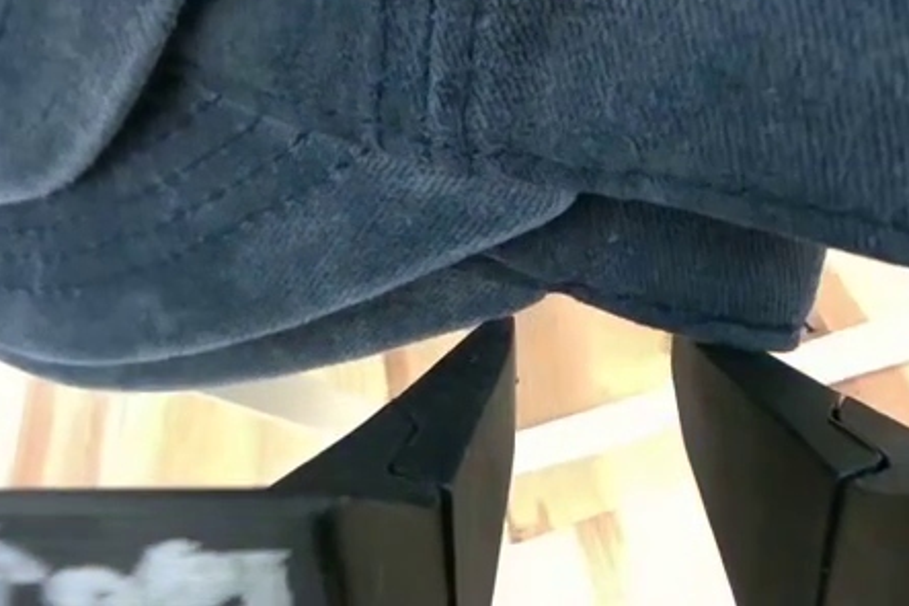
Would the stitched brim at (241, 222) mostly fit inside a crop of the image's left half?
Answer:
yes
With y growing downward, would a filter keeping objects whose y is greater than the y of the stitched brim keep the blue denim cap at (286, 89)?
Answer:
no
Would turning the camera to the right make the stitched brim drift toward the edge of the frame?
Answer:
yes
Suppose the image is cut down the middle and the two halves trade places. Would the blue denim cap at (286, 89) then sit in the right-hand half?
Answer:
yes
Measuring in pixels up from the bottom edge of the photo, is the blue denim cap at (286, 89) at a greater height than the stitched brim?
Answer:
yes
